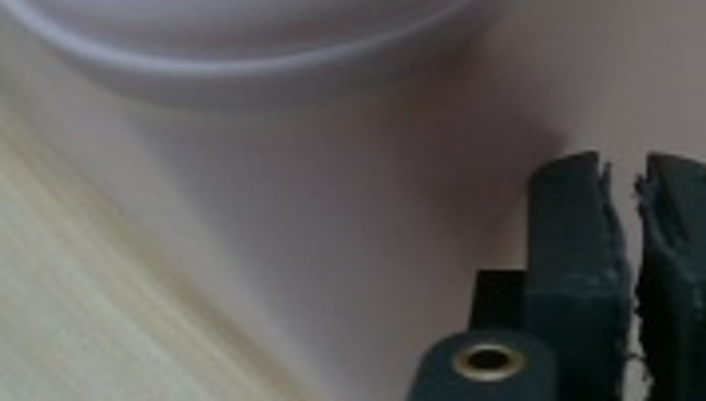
Q: Depth to the surface at x=378, y=200, please. [centimeters] A rough figure will do.
A: 9 centimeters or so.
Q: Find the real distance, not the image one, between the surface at x=529, y=156 and the surface at x=303, y=387. [centimeters] A rough figure will do.
A: Approximately 11 centimeters.
Q: The surface at x=101, y=291 is how far from the camera in centimeters? A rough figure will do.
A: 21 centimeters, roughly.
Q: In this picture, how far from the camera is the surface at x=343, y=224 in centimeters? A rough figure will do.
A: It's about 9 centimeters away.
Q: Depth reading at the surface at x=152, y=65 in centimeters? A rough figure will do.
A: 8 centimeters or so.
Q: How distant is the surface at x=676, y=323 from the surface at x=378, y=200 in centimeters? A rough figure will do.
A: roughly 3 centimeters
Q: Figure out whether the surface at x=303, y=387 or the surface at x=676, y=323 is nearer the camera.
A: The nearer one is the surface at x=676, y=323.
Q: The surface at x=529, y=156: less than 5 centimeters from camera? Reply YES or NO.
A: NO
